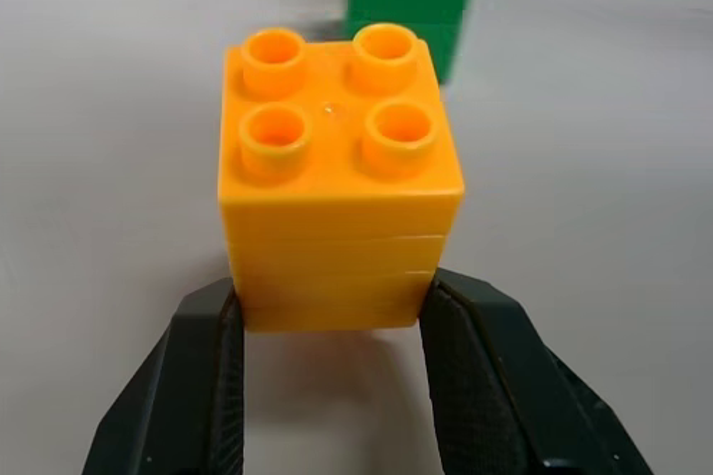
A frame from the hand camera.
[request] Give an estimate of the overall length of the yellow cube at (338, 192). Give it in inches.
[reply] 2.0 inches.
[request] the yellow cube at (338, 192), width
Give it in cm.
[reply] 3.4 centimeters.
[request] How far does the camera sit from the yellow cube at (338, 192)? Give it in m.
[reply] 0.077 meters.
